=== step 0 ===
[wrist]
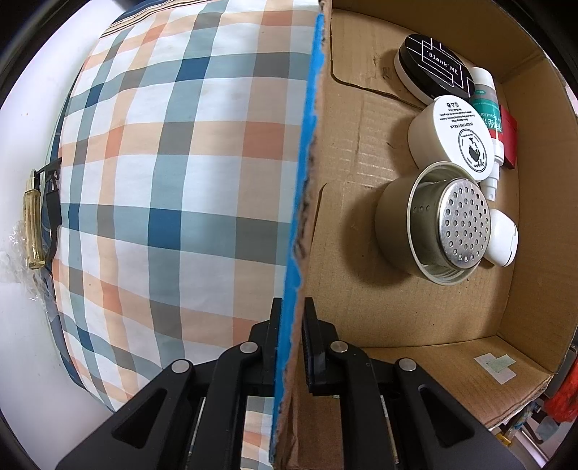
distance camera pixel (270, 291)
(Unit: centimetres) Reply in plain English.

In this image, the depth of pixel (270, 291) is roughly 16.1 centimetres.

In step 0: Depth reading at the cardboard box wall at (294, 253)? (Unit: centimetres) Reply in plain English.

From the lens, the cardboard box wall at (294, 253) is about 3.9 centimetres away.

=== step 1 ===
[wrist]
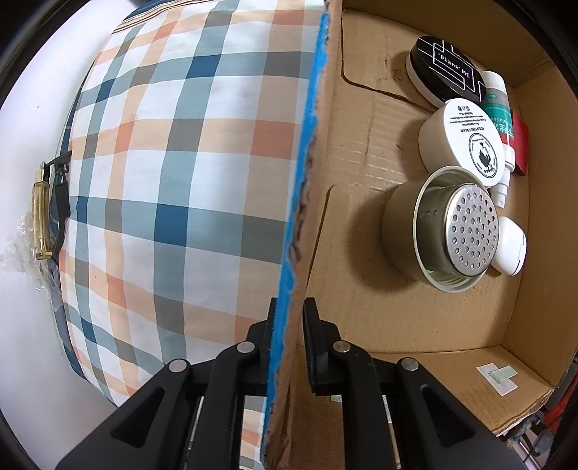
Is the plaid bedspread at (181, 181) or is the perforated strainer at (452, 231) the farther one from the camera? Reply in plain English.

Between the plaid bedspread at (181, 181) and the perforated strainer at (452, 231), the object deeper in the scene is the plaid bedspread.

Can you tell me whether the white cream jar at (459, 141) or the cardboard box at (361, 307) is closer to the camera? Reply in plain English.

In the comparison between the white cream jar at (459, 141) and the cardboard box at (361, 307), the closer to the camera is the white cream jar.

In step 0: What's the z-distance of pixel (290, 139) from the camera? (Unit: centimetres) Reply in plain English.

From the lens, pixel (290, 139) is about 15.0 centimetres away.

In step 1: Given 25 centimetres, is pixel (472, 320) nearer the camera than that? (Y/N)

Y

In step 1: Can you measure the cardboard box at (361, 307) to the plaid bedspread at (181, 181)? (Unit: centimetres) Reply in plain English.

A straight line from the cardboard box at (361, 307) to the plaid bedspread at (181, 181) would be 16.8 centimetres long.

